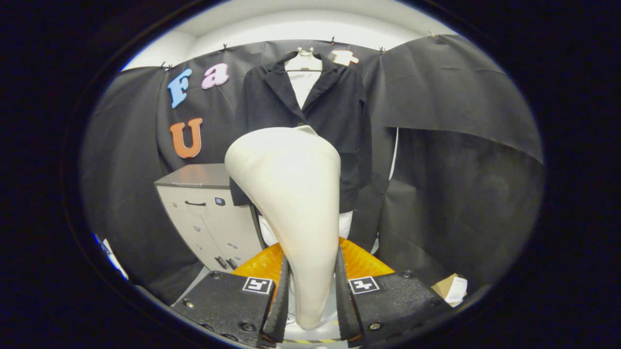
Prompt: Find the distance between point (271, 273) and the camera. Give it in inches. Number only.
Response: 3.1

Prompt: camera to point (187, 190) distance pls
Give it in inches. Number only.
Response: 20.1

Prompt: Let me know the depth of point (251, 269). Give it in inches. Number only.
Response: 3.1

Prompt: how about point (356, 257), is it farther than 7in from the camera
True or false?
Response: False

